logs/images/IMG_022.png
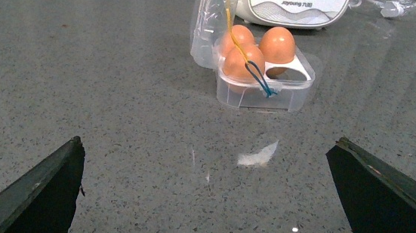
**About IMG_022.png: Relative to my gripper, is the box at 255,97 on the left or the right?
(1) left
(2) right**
(2)

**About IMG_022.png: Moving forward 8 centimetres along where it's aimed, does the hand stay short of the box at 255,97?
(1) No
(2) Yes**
(2)

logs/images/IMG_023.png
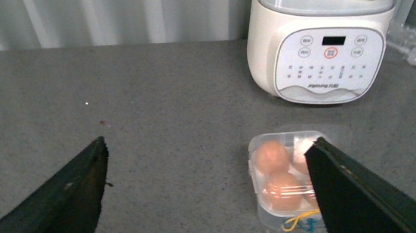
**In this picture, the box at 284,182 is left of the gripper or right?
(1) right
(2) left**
(1)

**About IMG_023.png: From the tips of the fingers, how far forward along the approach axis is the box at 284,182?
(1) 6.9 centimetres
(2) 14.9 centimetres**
(2)

